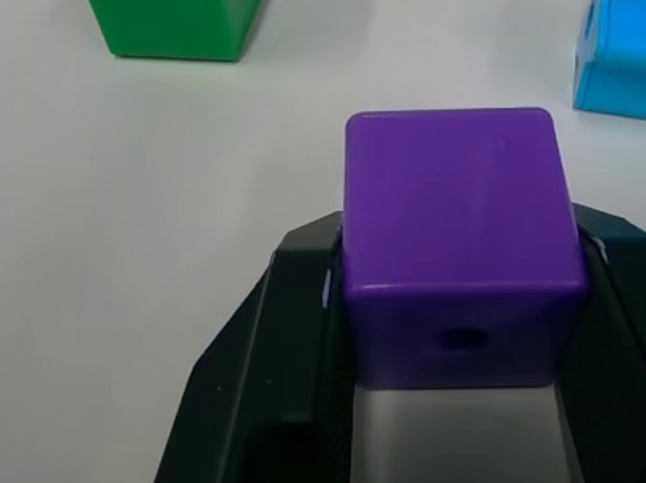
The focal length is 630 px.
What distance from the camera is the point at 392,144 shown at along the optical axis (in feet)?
0.273

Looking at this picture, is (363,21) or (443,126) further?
(363,21)

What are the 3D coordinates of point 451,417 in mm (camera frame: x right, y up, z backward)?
(19, -25, -92)

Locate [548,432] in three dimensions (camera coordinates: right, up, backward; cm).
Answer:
(3.2, -2.7, -8.9)

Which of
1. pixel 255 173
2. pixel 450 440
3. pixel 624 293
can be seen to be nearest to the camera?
pixel 624 293

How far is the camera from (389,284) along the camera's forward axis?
0.072 meters

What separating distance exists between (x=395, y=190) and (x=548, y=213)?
0.019 metres

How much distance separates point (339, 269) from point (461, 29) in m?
0.095

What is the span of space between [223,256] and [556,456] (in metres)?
0.062

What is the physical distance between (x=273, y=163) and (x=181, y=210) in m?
0.020

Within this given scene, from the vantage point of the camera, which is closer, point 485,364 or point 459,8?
point 485,364

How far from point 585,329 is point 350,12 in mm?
107

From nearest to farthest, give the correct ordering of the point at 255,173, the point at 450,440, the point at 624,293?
the point at 624,293, the point at 450,440, the point at 255,173

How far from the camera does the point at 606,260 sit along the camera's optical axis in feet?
0.223

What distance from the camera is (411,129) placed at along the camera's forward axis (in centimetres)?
8.4

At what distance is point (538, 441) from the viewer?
8.9 centimetres

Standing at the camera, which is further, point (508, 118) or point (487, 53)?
point (487, 53)

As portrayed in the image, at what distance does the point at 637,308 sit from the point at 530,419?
0.112ft

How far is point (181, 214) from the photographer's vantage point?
0.392 feet

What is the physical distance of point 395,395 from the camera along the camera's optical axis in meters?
0.094

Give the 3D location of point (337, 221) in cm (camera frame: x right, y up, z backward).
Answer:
(0.2, 0.3, -8.7)

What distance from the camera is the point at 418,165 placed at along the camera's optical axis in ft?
0.264

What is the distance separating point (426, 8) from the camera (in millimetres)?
150
